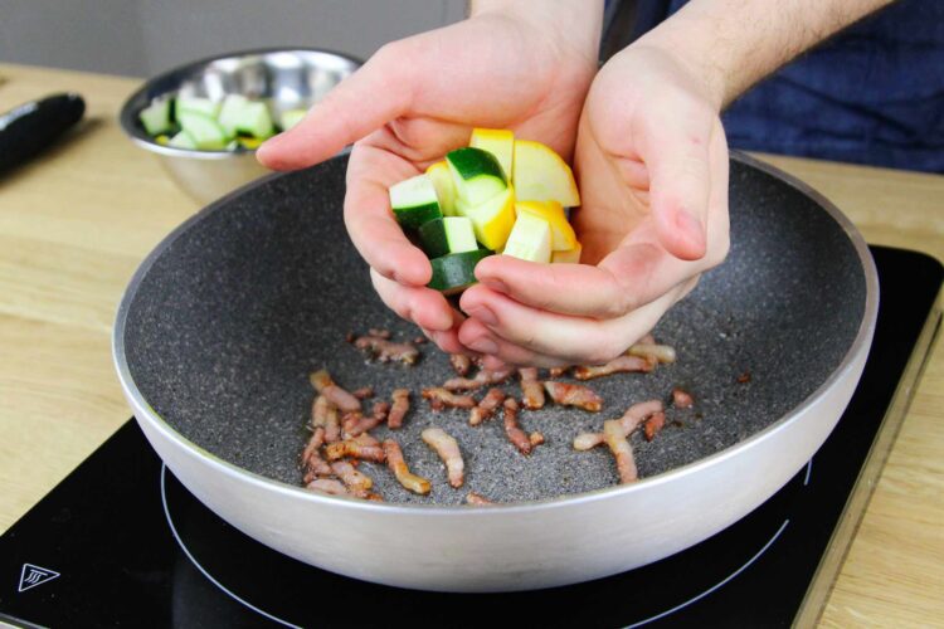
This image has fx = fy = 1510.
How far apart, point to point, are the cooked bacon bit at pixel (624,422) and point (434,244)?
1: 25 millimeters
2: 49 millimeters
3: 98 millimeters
3
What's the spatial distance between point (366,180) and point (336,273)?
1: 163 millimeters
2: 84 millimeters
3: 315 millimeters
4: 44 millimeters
2
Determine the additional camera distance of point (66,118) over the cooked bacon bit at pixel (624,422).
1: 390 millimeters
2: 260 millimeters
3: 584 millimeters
2
